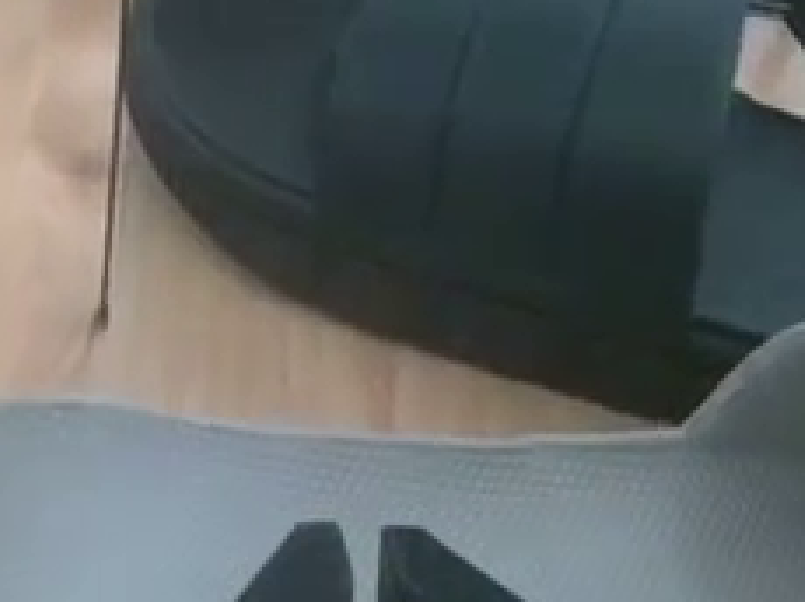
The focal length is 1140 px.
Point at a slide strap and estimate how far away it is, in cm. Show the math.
Location: (526, 99)
Edge pixels: (336, 57), (724, 133)
Apparent span = sqrt((724 - 336)^2 + (133 - 57)^2) = 395 px
Physical span ≈ 7.0 cm
Depth = focal length * physical span / apparent span = 1140 * 7.0 / 395 = 20.2 cm
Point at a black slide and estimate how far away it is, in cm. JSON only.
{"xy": [456, 138], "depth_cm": 20.1}
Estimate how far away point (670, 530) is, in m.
0.16
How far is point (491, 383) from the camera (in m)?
0.22
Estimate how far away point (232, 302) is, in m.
0.22
